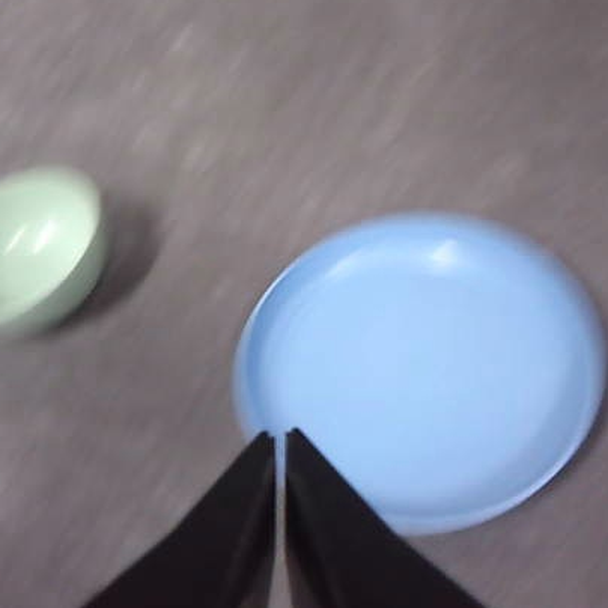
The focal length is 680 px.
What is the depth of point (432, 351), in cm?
41.2
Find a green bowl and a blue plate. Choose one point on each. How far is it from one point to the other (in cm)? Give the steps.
Green bowl: pixel (15, 261), depth: about 55.6 cm
Blue plate: pixel (426, 343), depth: about 41.6 cm
Offset in the image plane: about 31.0 cm
Depth offset = 55.6 - 41.6 = 14.0 cm
Total distance = sqrt(offset in the image plane^2 + depth offset^2) = sqrt(31.0^2 + 14.0^2) = 34.0 cm
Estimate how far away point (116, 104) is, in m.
0.654
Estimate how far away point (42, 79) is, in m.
0.717
